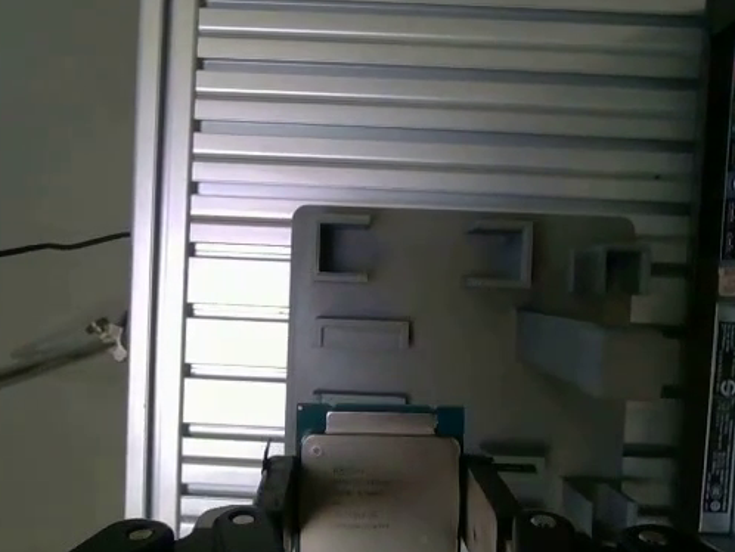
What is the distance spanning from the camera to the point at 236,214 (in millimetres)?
375

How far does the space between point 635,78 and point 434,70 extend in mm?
128

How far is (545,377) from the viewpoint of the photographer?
1.233 feet

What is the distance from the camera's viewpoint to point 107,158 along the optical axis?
1201mm

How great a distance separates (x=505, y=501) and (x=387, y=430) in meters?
0.037

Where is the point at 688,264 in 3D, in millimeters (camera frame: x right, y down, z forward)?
(204, -7, 383)

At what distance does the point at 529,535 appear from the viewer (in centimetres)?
11.0

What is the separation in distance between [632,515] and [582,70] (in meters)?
0.274

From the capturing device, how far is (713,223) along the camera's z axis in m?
0.369

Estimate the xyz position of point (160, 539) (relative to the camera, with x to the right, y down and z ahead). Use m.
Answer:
(-0.038, 0.048, 0.101)

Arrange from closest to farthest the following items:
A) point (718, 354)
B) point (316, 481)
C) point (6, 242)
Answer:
point (316, 481)
point (718, 354)
point (6, 242)

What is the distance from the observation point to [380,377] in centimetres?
37.0

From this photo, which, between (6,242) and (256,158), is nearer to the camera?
(256,158)

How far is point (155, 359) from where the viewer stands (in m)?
0.375

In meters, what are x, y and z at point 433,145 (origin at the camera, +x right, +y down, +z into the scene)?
(0.041, -0.083, 0.380)

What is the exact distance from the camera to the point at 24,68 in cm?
119.7

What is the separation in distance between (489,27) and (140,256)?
267 millimetres

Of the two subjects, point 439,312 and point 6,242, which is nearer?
point 439,312

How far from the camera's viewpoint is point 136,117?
37.1 centimetres

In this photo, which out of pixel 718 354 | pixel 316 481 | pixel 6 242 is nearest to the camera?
pixel 316 481

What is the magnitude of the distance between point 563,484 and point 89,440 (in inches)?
43.37

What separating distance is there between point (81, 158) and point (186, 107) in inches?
38.18

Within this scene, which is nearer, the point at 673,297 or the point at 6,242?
the point at 673,297
